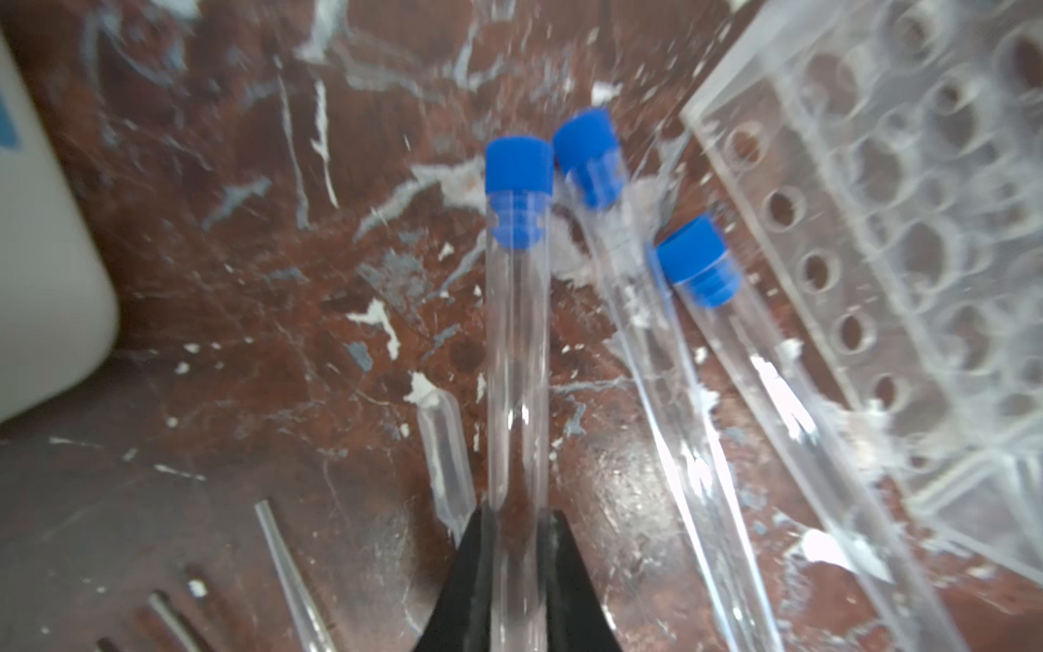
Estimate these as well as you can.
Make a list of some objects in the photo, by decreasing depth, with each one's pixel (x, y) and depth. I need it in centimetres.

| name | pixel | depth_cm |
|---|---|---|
| small clear plastic tube | [730, 314] | 10.7 |
| small clear plastic tube | [635, 292] | 10.6 |
| small clear plastic tube | [444, 442] | 10.5 |
| small clear plastic tube | [295, 596] | 10.5 |
| small clear plastic tube | [173, 621] | 10.4 |
| small clear plastic tube | [535, 378] | 10.4 |

